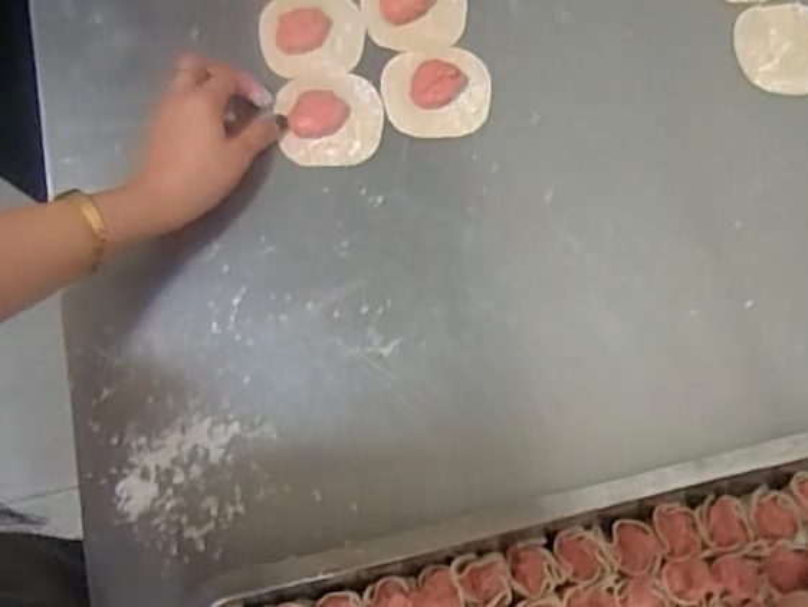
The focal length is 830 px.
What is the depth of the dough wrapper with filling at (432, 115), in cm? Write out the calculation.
Edges: (380, 92), (492, 92)
True size ~ 8.3 cm
Size in the image = 492 - 380 = 112 px
Depth = focal length * true size / size in the image = 830 * 8.3 / 112 = 61.5 cm
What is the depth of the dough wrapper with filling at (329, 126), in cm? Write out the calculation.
Edges: (275, 109), (384, 110)
True size ~ 8.0 cm
Size in the image = sqrt((384 - 275)**2 + (110 - 109)**2) = 109 px
Depth = focal length * true size / size in the image = 830 * 8.0 / 109 = 60.9 cm
